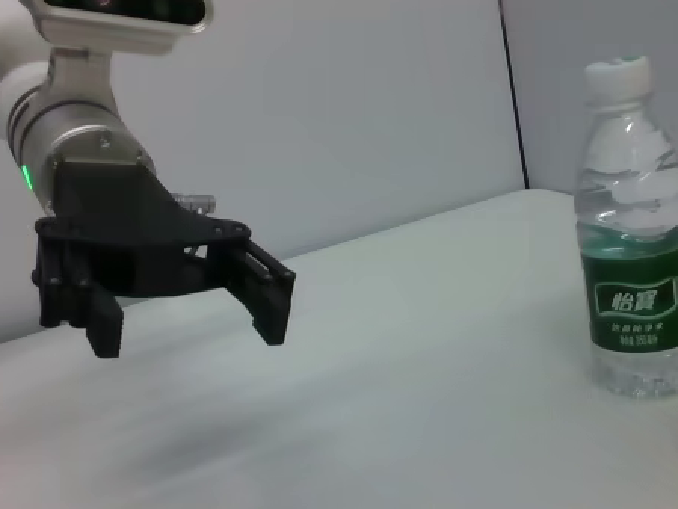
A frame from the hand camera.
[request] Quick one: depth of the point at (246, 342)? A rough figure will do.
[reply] 71 cm.
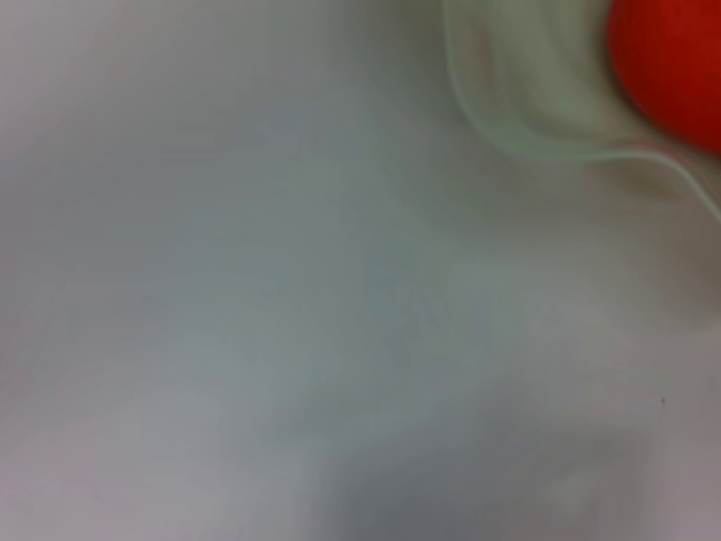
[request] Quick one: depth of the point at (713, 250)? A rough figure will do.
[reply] 21 cm.
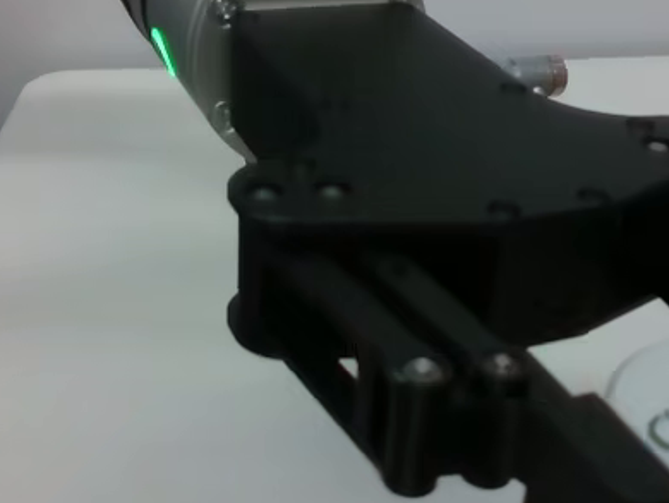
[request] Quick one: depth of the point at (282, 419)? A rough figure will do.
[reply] 42 cm.
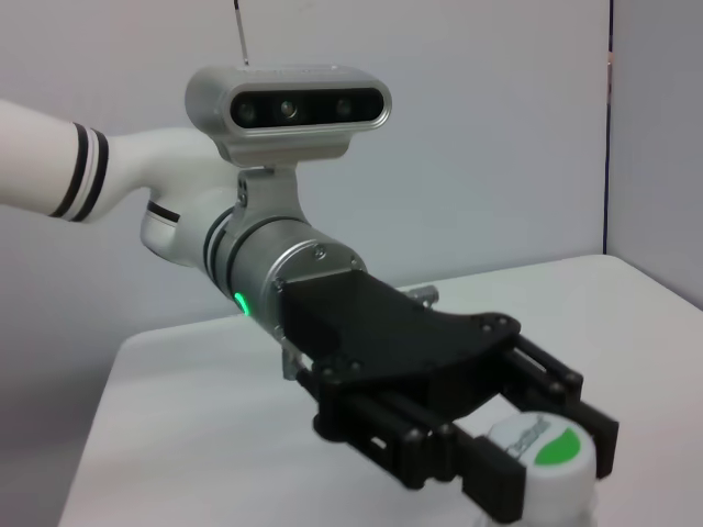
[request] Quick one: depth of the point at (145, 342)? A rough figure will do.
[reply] 73 cm.
